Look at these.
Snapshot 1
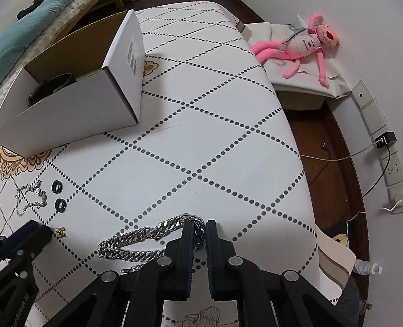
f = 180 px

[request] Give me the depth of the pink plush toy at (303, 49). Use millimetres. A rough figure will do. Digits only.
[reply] 490
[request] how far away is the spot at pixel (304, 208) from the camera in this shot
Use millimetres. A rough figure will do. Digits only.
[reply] 125
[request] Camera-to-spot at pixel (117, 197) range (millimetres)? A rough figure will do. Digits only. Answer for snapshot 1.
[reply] 135
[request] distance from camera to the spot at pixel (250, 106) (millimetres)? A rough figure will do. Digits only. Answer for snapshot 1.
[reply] 160
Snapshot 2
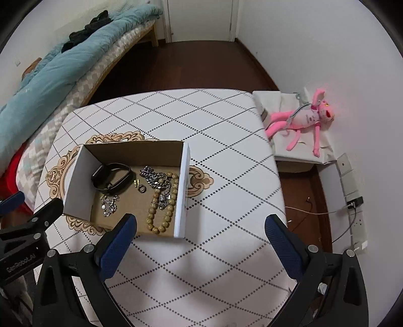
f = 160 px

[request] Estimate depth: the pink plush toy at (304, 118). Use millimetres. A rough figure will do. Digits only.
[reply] 561
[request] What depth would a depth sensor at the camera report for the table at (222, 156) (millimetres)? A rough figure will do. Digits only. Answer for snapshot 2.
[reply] 269
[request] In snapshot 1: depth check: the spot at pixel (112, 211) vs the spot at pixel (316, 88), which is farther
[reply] spot at pixel (316, 88)
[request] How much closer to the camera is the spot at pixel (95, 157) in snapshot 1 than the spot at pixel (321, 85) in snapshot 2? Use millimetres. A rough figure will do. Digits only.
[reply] 351
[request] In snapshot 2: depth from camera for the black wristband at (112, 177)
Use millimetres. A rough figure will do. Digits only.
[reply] 249
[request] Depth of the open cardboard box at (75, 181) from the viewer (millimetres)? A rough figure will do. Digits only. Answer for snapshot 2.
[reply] 182
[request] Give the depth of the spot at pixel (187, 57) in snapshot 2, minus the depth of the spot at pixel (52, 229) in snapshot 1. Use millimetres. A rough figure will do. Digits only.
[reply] 1154
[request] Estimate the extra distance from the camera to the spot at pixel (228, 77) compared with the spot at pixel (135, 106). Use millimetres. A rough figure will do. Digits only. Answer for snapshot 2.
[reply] 778
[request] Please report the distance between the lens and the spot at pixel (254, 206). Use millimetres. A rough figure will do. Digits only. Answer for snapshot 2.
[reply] 231
